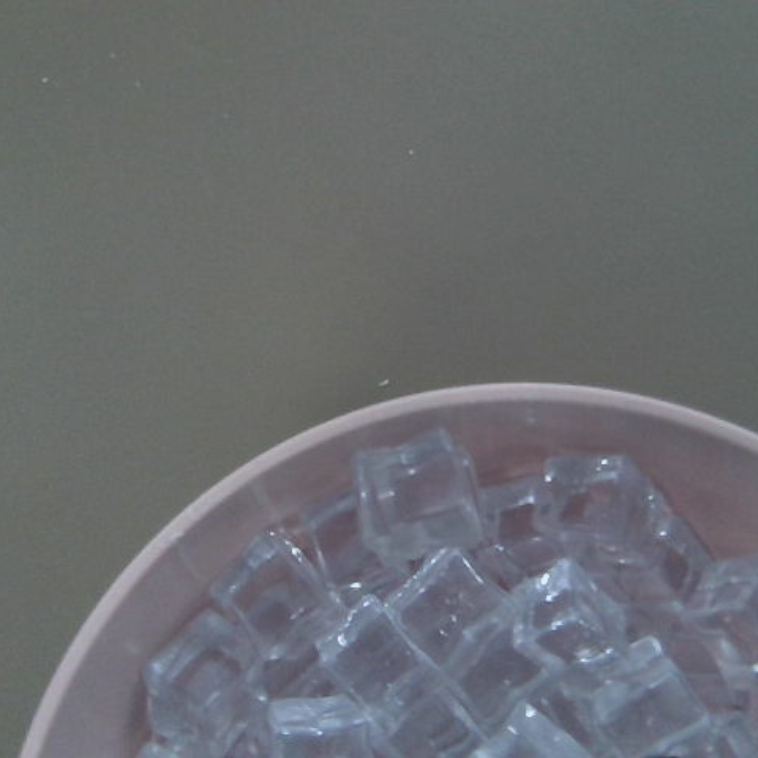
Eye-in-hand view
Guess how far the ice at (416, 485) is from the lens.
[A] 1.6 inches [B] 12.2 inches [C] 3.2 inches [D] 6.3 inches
[D] 6.3 inches
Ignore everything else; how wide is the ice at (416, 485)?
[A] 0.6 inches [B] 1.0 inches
[B] 1.0 inches
